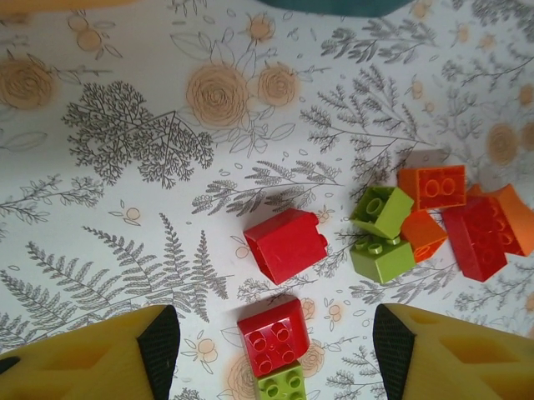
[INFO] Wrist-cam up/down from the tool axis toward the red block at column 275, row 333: down
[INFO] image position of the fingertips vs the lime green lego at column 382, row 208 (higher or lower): lower
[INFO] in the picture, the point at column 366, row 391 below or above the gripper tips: below
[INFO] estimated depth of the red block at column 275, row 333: 20.8 cm
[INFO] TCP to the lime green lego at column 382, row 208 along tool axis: 13.2 cm
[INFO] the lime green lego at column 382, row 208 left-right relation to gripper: right
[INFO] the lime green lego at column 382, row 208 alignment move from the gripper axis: right by 7.6 cm, down by 3.2 cm
